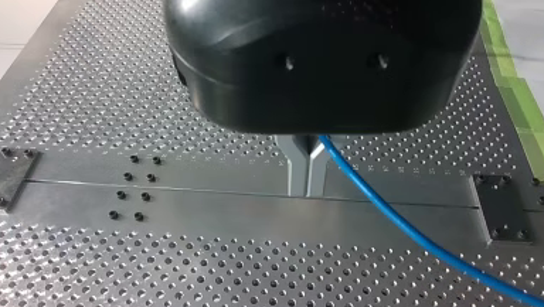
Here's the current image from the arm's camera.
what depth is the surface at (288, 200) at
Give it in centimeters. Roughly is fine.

54

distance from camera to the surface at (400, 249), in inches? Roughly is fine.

19

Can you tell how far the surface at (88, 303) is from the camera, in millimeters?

446

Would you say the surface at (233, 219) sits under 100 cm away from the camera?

Yes.

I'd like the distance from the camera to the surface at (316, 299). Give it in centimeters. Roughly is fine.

45

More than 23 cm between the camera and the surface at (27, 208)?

Yes.

